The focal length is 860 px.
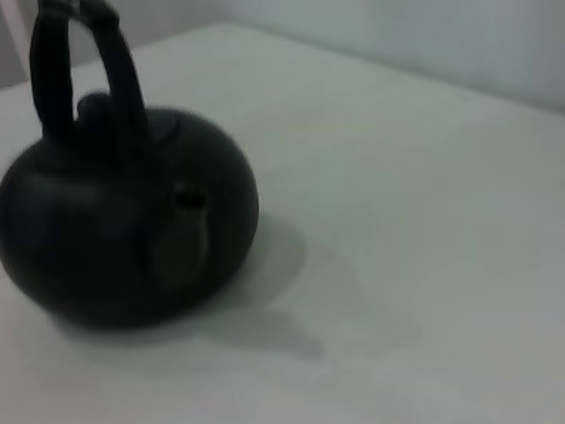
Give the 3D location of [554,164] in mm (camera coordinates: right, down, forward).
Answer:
(155, -27, 492)

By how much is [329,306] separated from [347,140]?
7.64 inches

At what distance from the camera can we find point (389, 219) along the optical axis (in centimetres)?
47.2

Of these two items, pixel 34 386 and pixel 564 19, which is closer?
pixel 34 386

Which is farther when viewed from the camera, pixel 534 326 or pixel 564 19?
pixel 564 19

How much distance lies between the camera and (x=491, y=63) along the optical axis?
1.941 ft

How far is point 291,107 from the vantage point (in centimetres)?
65.2

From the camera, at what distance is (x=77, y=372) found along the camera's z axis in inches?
15.87

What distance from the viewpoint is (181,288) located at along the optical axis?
0.396m

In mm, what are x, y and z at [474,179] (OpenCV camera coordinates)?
(111, -18, 495)

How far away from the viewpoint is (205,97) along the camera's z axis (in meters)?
0.710

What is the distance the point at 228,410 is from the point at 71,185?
0.123 m

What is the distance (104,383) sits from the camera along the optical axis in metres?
0.391

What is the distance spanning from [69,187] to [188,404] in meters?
0.111

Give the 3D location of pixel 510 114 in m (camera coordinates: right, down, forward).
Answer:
(0.149, -0.064, 0.562)

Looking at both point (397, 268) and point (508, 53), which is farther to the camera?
point (508, 53)

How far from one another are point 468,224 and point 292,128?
0.648ft

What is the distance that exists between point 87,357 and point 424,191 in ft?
0.686

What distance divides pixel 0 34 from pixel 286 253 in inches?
43.09

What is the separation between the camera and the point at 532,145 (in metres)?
0.517

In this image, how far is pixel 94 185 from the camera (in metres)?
0.387
